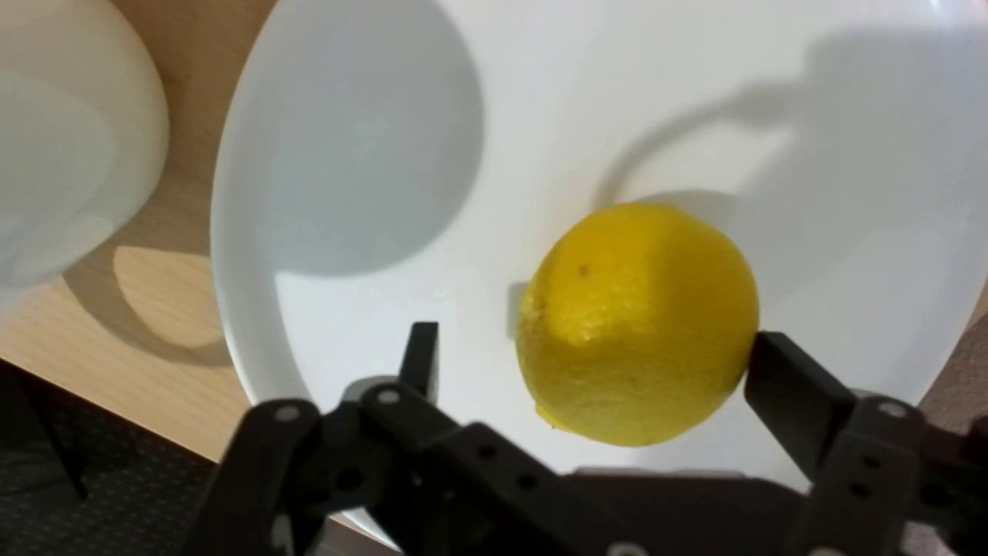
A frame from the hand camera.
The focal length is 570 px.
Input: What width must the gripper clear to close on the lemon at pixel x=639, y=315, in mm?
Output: 63mm.
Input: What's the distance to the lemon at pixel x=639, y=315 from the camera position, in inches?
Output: 5.8in.
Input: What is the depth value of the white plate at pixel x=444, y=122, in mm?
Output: 172mm.
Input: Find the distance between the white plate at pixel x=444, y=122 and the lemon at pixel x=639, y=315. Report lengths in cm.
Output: 8.2cm.
